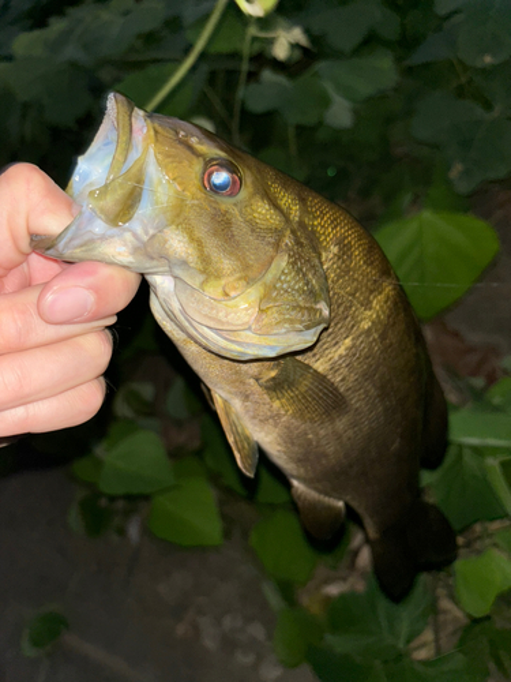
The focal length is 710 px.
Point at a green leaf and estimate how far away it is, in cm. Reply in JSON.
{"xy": [438, 255], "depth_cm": 49.1}
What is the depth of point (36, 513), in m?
0.610
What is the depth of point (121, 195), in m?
0.268
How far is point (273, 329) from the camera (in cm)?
32.1
